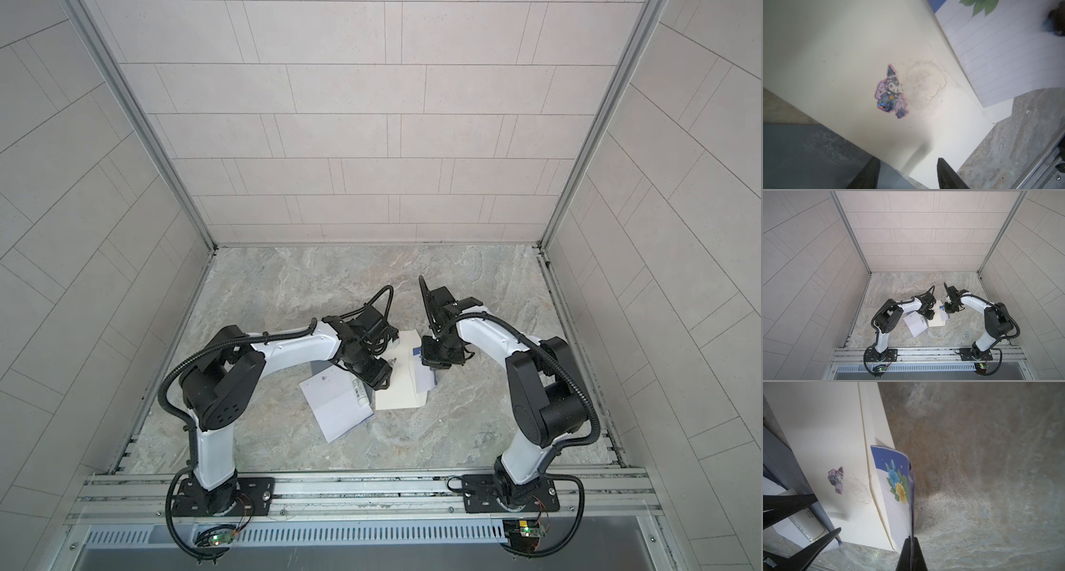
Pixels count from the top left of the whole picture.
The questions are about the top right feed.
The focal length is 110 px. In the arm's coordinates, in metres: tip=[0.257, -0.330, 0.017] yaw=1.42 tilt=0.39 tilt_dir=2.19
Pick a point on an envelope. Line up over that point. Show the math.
Envelope: at (828, 65)
Where the gripper would land: (905, 154)
Offset right in the image ≈ -0.053 m
Offset up in the image ≈ 0.077 m
Image right, in the arm's axes = (cos(yaw), sin(yaw)) = (cos(1.42), sin(1.42)) = (0.150, 0.989)
Image up, in the arm's axes = (-sin(yaw), cos(yaw)) = (-0.989, 0.150)
Move = offset right * image right + offset up * image up = -0.053 * (0.150, 0.989) + 0.077 * (-0.989, 0.150) = (-0.084, -0.041) m
Target = tip + move = (0.257, -0.330) + (-0.084, -0.041) = (0.173, -0.371) m
Length of the move = sqrt((-0.084)^2 + (-0.041)^2) = 0.093 m
Lined up already (within 0.02 m)? 0.093 >= 0.02, so no
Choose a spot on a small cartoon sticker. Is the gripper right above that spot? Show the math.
Small cartoon sticker: at (891, 93)
Where the gripper would land: (905, 154)
Offset right in the image ≈ -0.012 m
Offset up in the image ≈ 0.057 m
Image right, in the arm's axes = (cos(yaw), sin(yaw)) = (cos(1.42), sin(1.42)) = (0.150, 0.989)
Image up, in the arm's axes = (-sin(yaw), cos(yaw)) = (-0.989, 0.150)
Move = offset right * image right + offset up * image up = -0.012 * (0.150, 0.989) + 0.057 * (-0.989, 0.150) = (-0.058, -0.003) m
Target = tip + move = (0.257, -0.330) + (-0.058, -0.003) = (0.199, -0.333) m
Length of the move = sqrt((-0.058)^2 + (-0.003)^2) = 0.058 m
Lined up (within 0.02 m)? 0.058 >= 0.02, so no
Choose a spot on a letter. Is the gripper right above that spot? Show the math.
Letter: at (1008, 57)
Where the gripper would land: (905, 154)
Offset right in the image ≈ 0.084 m
Offset up in the image ≈ 0.085 m
Image right, in the arm's axes = (cos(yaw), sin(yaw)) = (cos(1.42), sin(1.42)) = (0.150, 0.989)
Image up, in the arm's axes = (-sin(yaw), cos(yaw)) = (-0.989, 0.150)
Move = offset right * image right + offset up * image up = 0.084 * (0.150, 0.989) + 0.085 * (-0.989, 0.150) = (-0.071, 0.096) m
Target = tip + move = (0.257, -0.330) + (-0.071, 0.096) = (0.186, -0.234) m
Length of the move = sqrt((-0.071)^2 + 0.096^2) = 0.119 m
Lined up (within 0.02 m)? 0.119 >= 0.02, so no
